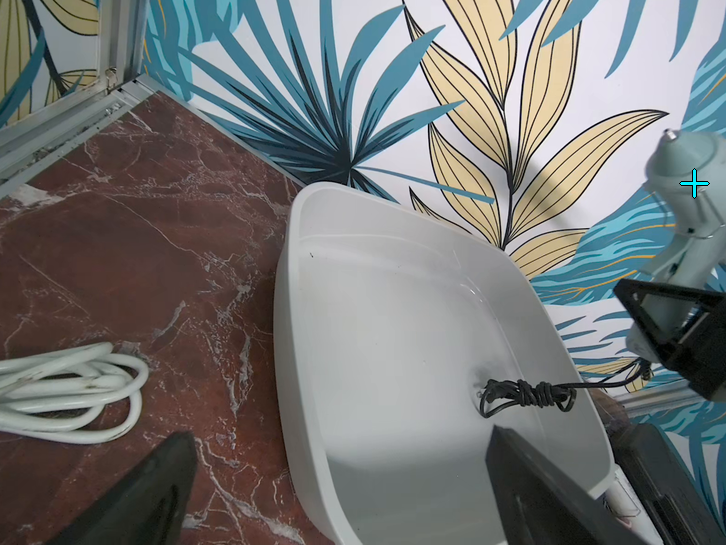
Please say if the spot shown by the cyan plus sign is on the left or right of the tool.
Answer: right
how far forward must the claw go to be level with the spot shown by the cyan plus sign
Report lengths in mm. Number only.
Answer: 181
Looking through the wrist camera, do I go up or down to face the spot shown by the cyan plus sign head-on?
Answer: up
